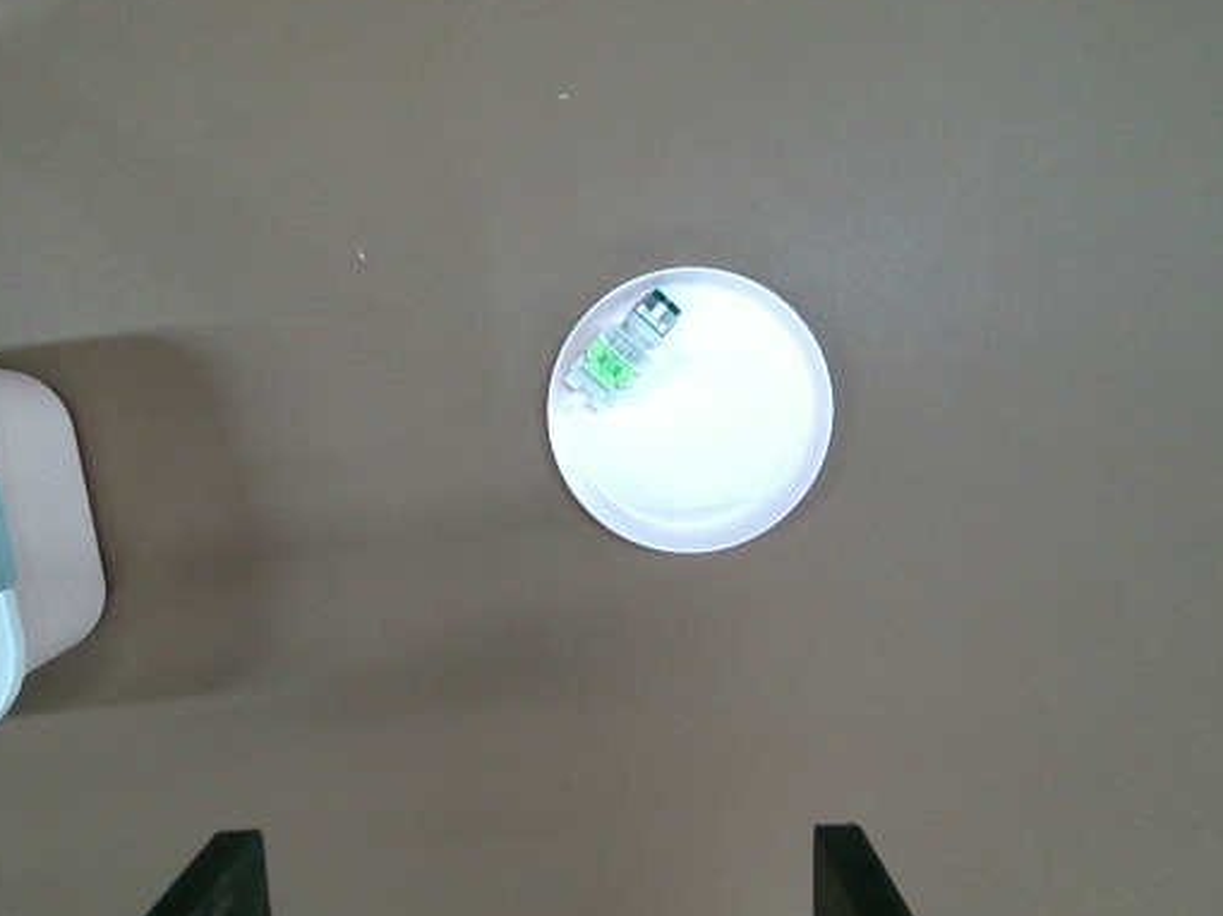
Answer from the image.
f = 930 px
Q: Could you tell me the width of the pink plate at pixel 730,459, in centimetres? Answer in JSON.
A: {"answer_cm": 18.4}
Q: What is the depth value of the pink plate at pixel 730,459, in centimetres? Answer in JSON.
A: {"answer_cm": 61.3}
